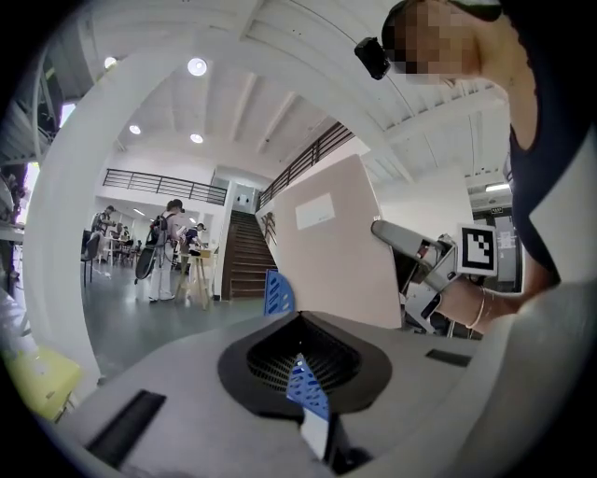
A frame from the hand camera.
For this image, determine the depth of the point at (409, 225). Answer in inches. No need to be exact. 88 in
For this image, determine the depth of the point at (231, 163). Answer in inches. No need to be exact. 243 in
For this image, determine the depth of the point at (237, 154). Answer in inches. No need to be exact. 244 in
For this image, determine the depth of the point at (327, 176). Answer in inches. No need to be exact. 11 in
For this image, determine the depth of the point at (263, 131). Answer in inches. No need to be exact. 215 in
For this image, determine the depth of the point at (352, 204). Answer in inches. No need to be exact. 10 in
